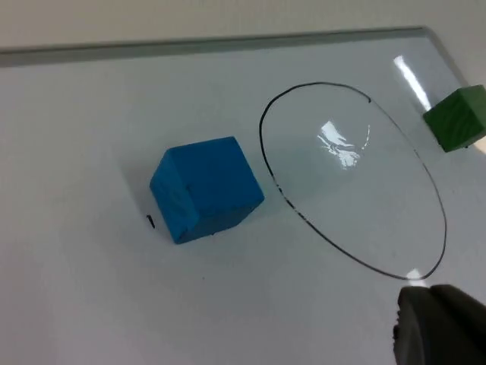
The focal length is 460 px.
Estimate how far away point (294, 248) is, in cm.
35.7
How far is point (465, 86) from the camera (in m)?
0.58
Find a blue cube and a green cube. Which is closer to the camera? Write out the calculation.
Blue cube: pixel (206, 186), depth ~ 28.1 cm
Green cube: pixel (458, 115), depth ~ 48.1 cm
Depths: 28.1 < 48.1
Closer to the camera: blue cube
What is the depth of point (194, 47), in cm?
41.1
